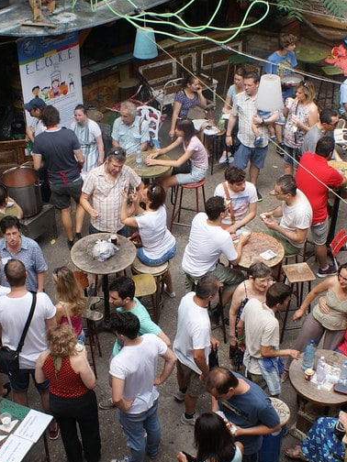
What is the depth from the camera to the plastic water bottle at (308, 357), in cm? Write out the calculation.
Edge pixels: (310, 339), (306, 370)
Physical size across the view: about 29.3 cm
Size in the image = sqrt((310 - 306)^2 + (370 - 339)^2) = 31 px
Focal length: about 660 px
Distance = focal length * physical size / size in the image = 660 * 29.3 / 31 = 623.8 cm
